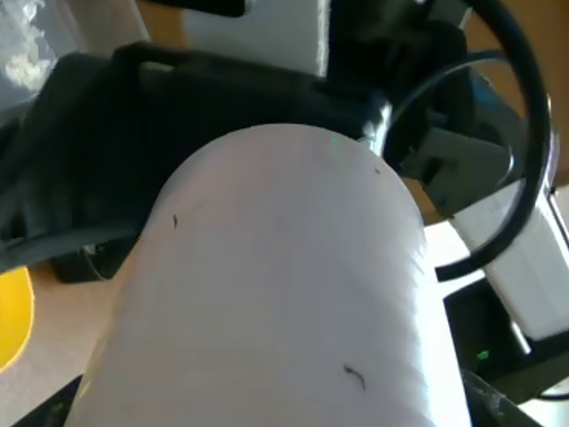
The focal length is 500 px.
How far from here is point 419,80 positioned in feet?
0.73

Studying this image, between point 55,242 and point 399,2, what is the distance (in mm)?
156

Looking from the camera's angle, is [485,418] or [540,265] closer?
[485,418]

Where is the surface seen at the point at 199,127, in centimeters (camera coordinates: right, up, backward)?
(-2.7, 2.7, -15.9)

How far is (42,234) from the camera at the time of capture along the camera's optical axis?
14.8cm

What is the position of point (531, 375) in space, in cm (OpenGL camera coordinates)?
(19.6, -12.9, -39.2)

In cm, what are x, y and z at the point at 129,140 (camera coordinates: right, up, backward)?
(-5.3, 2.5, -16.9)

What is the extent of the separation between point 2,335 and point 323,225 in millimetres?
351

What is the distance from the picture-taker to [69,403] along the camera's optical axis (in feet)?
0.25

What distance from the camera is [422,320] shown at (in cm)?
8.5

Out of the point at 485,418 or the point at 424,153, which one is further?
the point at 424,153

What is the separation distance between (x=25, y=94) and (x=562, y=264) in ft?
1.63

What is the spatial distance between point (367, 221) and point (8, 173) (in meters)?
0.10

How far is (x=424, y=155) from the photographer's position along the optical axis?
0.759ft

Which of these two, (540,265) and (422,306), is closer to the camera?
(422,306)

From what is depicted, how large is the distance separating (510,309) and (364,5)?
0.27m

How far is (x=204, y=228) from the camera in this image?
92mm

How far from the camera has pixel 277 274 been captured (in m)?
0.08

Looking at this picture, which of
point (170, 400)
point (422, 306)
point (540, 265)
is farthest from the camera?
point (540, 265)

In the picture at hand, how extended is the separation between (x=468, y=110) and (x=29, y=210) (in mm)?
187

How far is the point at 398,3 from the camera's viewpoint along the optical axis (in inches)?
7.82

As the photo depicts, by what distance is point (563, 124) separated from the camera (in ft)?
3.15

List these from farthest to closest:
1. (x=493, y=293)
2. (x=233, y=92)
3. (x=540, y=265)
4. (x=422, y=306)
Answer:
(x=493, y=293)
(x=540, y=265)
(x=233, y=92)
(x=422, y=306)
